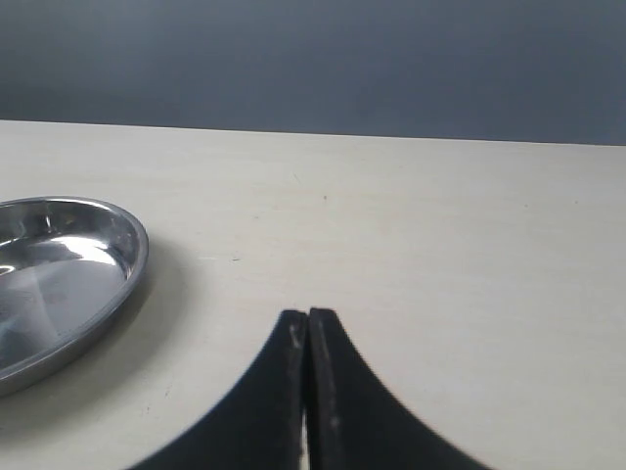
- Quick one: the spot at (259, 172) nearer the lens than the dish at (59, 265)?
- no
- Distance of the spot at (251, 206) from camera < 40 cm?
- no
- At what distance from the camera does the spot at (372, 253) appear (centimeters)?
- It's about 41.0 cm away.
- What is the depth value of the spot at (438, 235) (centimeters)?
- I'd say 43.1 cm.
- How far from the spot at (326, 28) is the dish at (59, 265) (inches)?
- Estimated: 21.2 in.
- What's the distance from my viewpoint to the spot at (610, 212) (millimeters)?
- I'd estimate 456 mm.
